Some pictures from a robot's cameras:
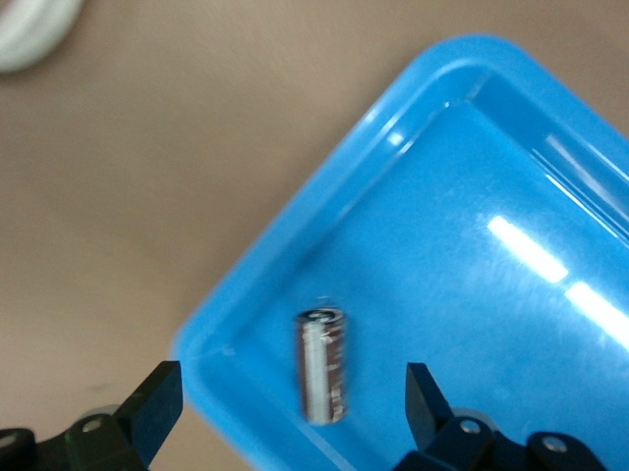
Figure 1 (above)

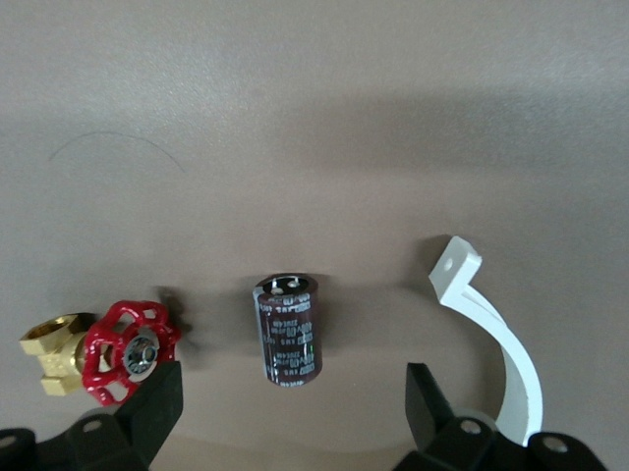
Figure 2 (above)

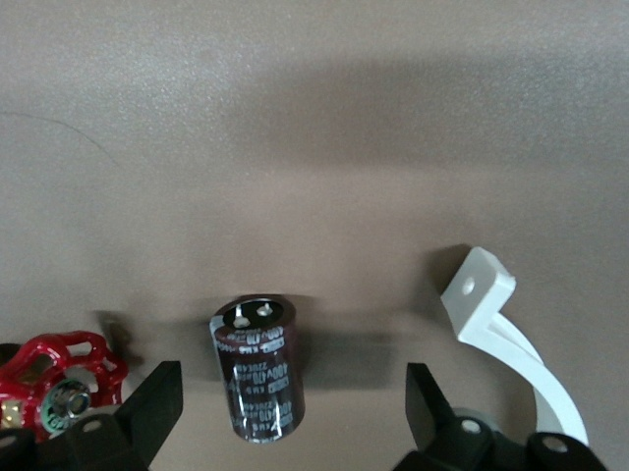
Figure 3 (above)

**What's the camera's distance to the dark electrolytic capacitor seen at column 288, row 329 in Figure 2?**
Roughly 6.6 inches

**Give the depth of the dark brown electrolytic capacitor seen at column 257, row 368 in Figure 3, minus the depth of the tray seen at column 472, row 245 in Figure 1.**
-3.6 inches

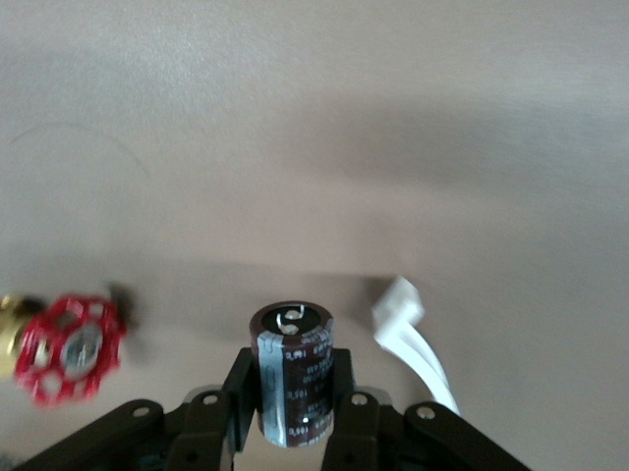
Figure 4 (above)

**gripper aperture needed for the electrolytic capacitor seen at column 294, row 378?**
Roughly 1.0 inches

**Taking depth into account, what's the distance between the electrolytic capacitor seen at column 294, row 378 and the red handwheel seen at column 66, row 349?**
Roughly 4.4 inches

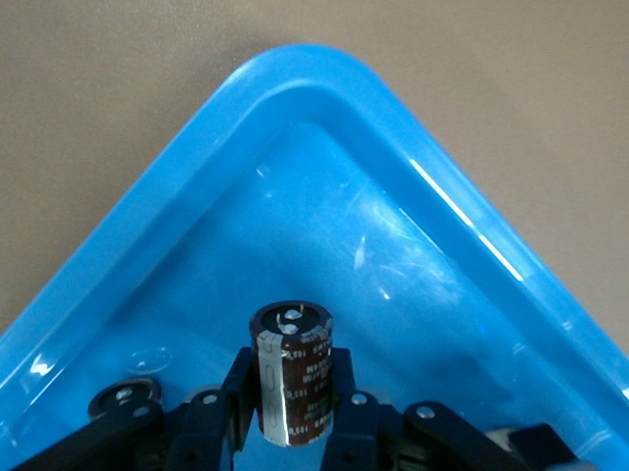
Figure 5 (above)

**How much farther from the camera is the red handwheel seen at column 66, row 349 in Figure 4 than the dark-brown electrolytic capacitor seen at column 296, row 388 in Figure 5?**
1.6 inches

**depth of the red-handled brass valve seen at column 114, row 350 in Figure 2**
Roughly 6.4 inches

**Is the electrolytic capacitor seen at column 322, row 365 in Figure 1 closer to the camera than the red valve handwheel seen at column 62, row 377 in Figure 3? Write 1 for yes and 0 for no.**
0

